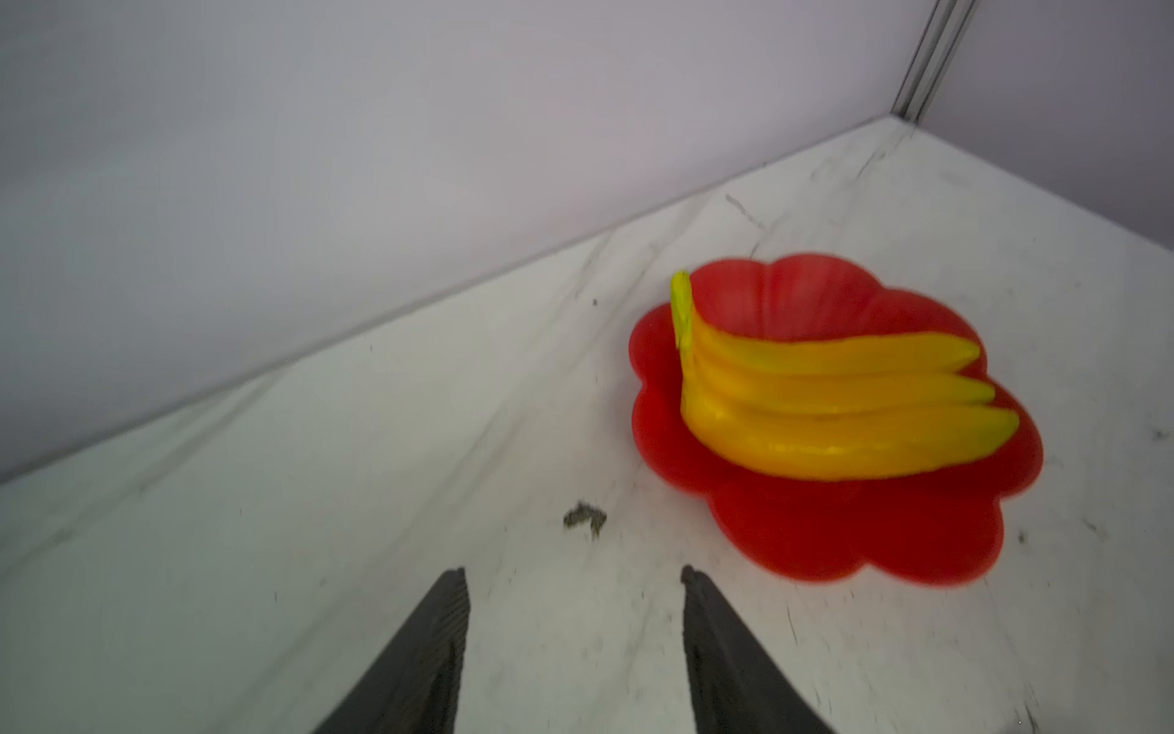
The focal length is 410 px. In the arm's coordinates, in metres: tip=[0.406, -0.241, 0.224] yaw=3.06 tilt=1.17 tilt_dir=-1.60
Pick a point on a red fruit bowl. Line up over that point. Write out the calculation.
Red fruit bowl: pixel (919, 526)
Where the gripper would land: (618, 684)
Offset right in the picture: about 0.186 m
Offset up in the picture: about 0.064 m
Picture right, in the arm's axes = (cos(yaw), sin(yaw)) = (cos(3.06), sin(3.06)) = (-0.997, 0.082)
Picture up, in the arm's axes = (-sin(yaw), cos(yaw)) = (-0.082, -0.997)
Move = offset right * picture right + offset up * picture up = 0.186 * (-0.997, 0.082) + 0.064 * (-0.082, -0.997) = (-0.191, -0.049) m
Goal = tip + move = (0.406, -0.241) + (-0.191, -0.049) = (0.215, -0.290) m
Length of the move = sqrt((-0.191)^2 + (-0.049)^2) = 0.197 m
Lined up before moving (within 0.02 m)? 0.197 >= 0.02, so no
